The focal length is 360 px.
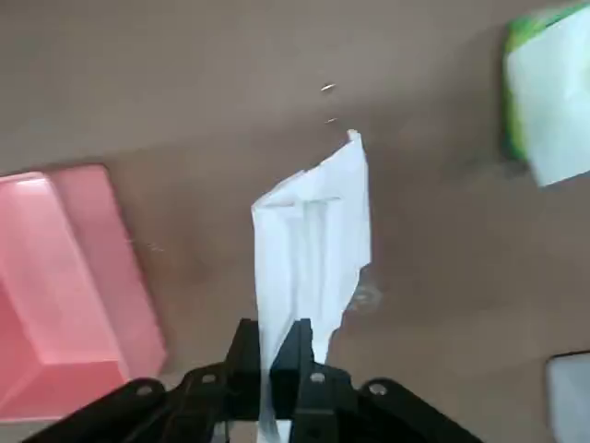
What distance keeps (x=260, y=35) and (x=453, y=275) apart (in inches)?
14.30

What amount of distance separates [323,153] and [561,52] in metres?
0.235

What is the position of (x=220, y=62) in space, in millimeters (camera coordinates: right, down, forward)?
(-86, -182, 396)

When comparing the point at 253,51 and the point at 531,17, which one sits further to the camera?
the point at 253,51

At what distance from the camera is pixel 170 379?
1.845 feet

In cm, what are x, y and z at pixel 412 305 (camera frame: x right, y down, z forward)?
(15.1, 10.5, 46.9)

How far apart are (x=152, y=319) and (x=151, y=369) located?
0.223 ft

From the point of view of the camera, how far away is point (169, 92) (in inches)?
16.28

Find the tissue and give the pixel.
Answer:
[312,232]

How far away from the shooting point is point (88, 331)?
54.5 cm

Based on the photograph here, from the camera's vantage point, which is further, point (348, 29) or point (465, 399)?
point (465, 399)

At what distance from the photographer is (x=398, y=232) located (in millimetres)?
438

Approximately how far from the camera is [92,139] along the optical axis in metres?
0.444

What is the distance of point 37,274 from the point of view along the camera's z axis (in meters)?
0.520

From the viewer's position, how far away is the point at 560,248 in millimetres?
422

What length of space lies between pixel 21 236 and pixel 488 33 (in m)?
0.637

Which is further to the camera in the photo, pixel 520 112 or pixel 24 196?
pixel 24 196

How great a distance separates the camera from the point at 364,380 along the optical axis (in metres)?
0.516
